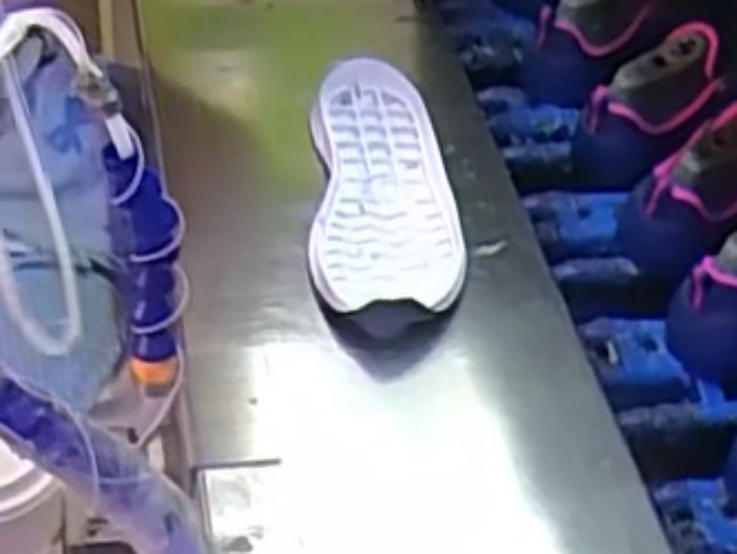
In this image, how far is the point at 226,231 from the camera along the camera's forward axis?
883 mm

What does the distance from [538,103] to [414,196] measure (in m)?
0.25

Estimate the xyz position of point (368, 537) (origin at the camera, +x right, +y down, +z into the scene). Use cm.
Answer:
(0.0, 13.6, 66.4)

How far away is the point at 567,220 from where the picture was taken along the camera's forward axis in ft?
3.21

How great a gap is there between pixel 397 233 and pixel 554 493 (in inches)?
9.18

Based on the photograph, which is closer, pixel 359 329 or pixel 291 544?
pixel 291 544

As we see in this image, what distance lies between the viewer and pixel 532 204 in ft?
3.24

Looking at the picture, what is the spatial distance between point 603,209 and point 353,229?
23.3 centimetres

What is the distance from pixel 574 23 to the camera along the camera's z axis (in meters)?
1.06

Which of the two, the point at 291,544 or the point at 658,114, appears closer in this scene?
the point at 291,544

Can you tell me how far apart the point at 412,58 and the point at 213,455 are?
0.52 m

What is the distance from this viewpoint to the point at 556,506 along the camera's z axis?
27.05 inches

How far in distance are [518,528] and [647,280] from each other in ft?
1.05

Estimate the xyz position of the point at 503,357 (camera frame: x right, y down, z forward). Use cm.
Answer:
(8.2, 4.9, 77.6)

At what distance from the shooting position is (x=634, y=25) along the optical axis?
1.09 meters

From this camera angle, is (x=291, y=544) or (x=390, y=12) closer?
(x=291, y=544)

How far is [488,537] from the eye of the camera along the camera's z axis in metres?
0.67

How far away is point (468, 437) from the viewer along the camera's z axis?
0.72 metres

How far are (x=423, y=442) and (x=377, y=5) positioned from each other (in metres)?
0.58

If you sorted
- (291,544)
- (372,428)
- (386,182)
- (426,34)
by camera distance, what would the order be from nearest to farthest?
1. (291,544)
2. (372,428)
3. (386,182)
4. (426,34)

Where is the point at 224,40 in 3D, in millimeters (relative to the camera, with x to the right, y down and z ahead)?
(-171, -280, 1560)

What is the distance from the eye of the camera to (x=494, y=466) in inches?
27.81

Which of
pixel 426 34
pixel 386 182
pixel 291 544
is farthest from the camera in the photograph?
pixel 426 34
